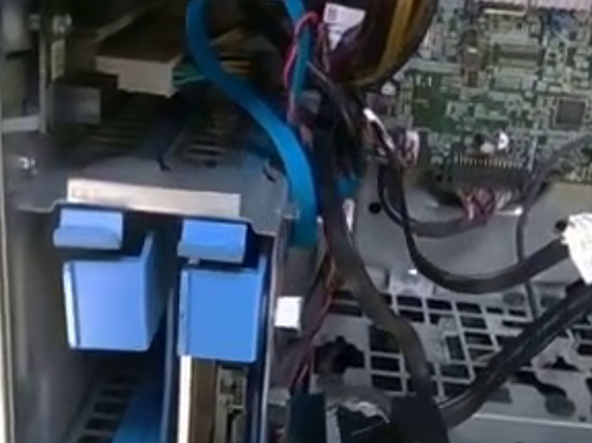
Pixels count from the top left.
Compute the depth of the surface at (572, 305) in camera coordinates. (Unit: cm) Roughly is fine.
19 centimetres.

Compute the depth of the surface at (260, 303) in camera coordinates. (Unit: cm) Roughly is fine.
21 centimetres.

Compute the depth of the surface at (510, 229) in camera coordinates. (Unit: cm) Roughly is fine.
36 centimetres.

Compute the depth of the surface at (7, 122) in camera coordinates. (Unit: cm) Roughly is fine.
19 centimetres.

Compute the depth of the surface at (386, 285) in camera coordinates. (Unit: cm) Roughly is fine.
37 centimetres.

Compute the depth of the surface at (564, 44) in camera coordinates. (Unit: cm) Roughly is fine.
31 centimetres.

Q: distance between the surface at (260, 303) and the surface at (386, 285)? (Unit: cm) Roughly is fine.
16 centimetres.

